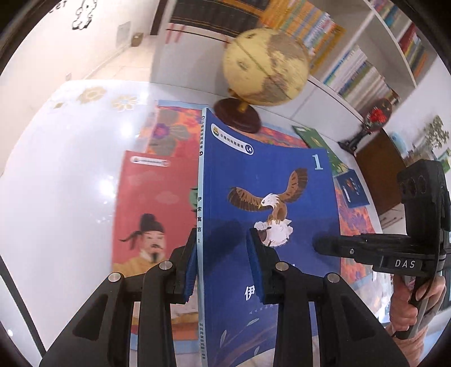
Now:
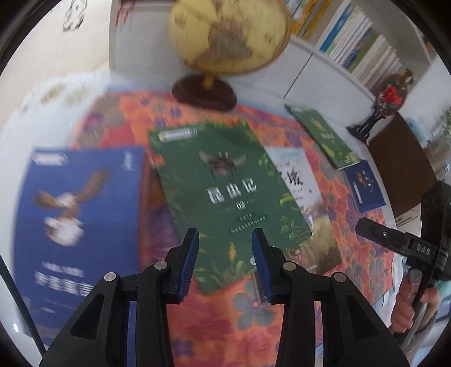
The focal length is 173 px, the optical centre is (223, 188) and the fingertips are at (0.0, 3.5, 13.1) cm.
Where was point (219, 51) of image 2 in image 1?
[267, 95]
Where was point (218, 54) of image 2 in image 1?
[266, 96]
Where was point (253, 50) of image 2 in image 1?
[290, 96]
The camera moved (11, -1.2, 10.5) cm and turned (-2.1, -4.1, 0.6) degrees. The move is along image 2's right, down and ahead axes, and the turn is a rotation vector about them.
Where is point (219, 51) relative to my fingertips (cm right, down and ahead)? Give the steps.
Match in image 1: (267, 95)
Lens distortion: too large to triangulate
Estimated depth ~ 17.7 cm
Right of the camera ~ -0.6 cm
Down from the camera ~ -18.1 cm
Offset = (right, down, depth) - fingertips = (-0.6, -18.1, 17.7) - (0.0, 3.5, 13.1) = (-0.6, -21.6, 4.6) cm
Between the fingers? no
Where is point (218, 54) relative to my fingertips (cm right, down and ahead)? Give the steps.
Match in image 1: (266, 96)
Lens distortion: too large to triangulate
Estimated depth ~ 18.3 cm
Right of the camera ~ -0.7 cm
Down from the camera ~ -18.1 cm
Offset = (right, down, depth) - fingertips = (-0.7, -18.1, 18.3) - (0.0, 3.5, 13.1) = (-0.7, -21.6, 5.2) cm
Between the fingers? no
